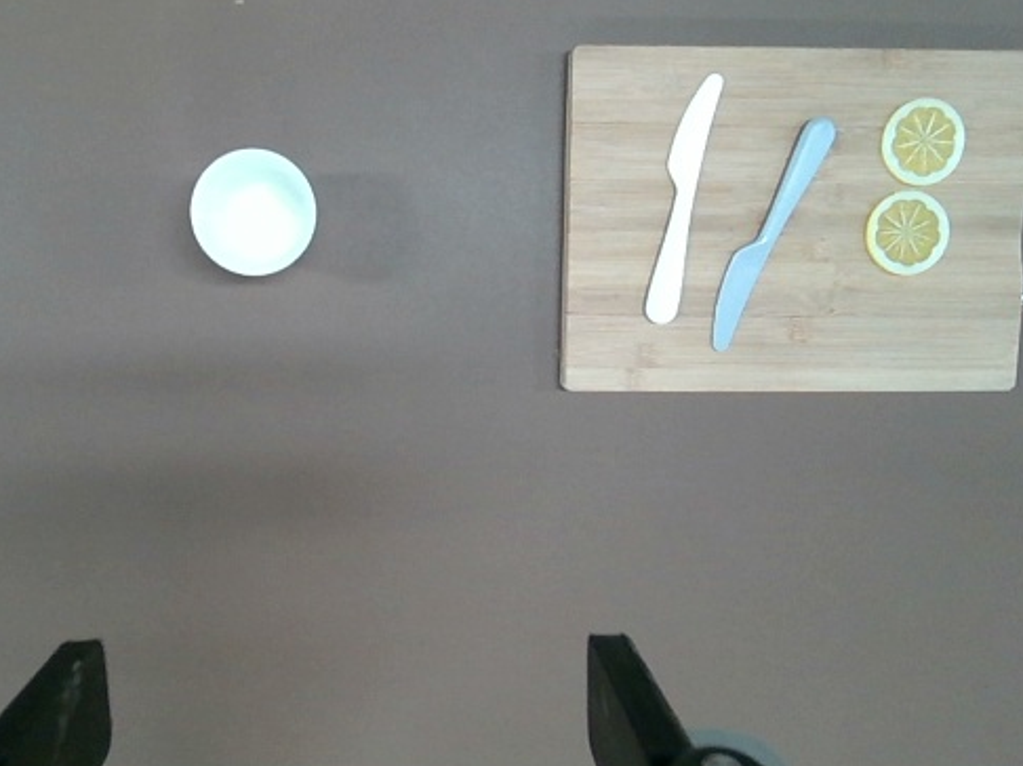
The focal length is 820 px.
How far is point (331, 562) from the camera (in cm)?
60.3
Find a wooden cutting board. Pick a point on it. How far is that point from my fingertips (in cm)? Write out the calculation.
Where the fingertips would meet: at (347, 651), depth ~ 16.4 cm
Wooden cutting board: at (832, 320), depth ~ 57.8 cm
Forward = object depth - fingertip depth = 57.8 - 16.4 = 41.4 cm
Right of the fingertips ~ 31.9 cm
Down from the fingertips ~ -8.4 cm
Distance = sqrt(forward**2 + right**2 + down**2) = sqrt(41.4**2 + 31.9**2 + (-8.4)**2) = 52.9 cm
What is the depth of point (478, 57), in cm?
56.4
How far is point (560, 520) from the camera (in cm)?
60.2
